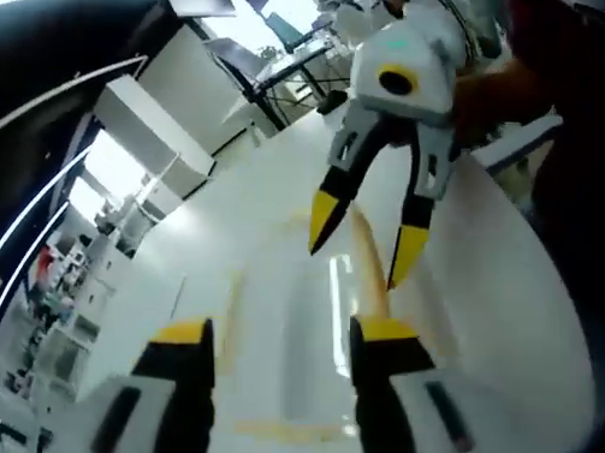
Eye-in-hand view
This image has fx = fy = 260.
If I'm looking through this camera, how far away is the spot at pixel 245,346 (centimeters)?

I'd estimate 29.5 centimeters.

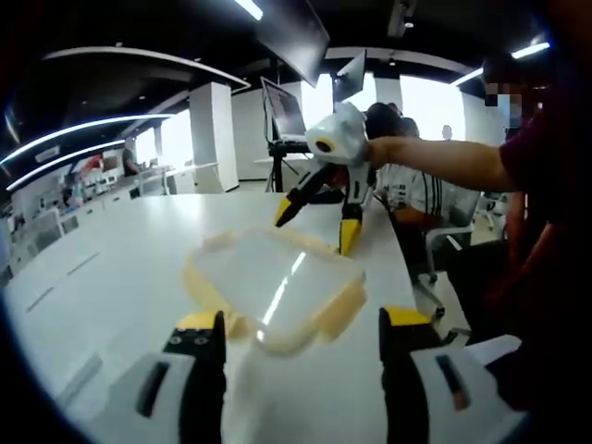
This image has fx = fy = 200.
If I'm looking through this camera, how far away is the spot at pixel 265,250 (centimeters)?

I'd estimate 28.1 centimeters.

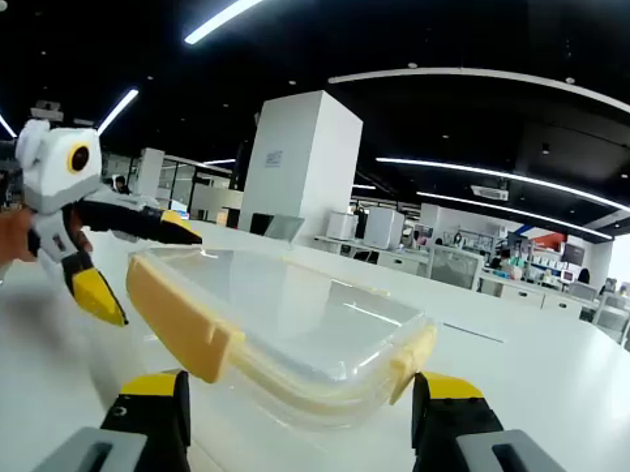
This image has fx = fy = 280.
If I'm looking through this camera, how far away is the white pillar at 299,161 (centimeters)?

I'd estimate 337.5 centimeters.

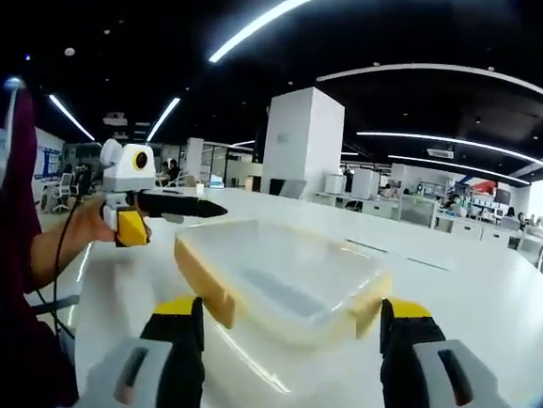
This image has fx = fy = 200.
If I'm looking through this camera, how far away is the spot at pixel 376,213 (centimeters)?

I'd estimate 224.9 centimeters.

